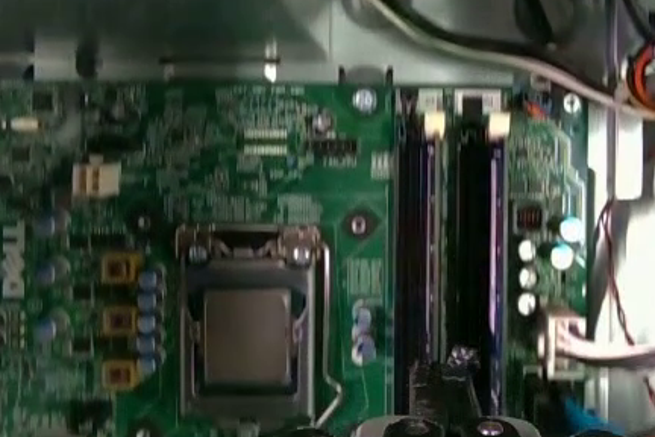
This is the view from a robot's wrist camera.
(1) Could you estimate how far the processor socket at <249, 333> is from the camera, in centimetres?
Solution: 20.5 cm
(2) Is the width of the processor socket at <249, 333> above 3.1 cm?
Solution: yep
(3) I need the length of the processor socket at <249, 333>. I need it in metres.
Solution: 0.066 m
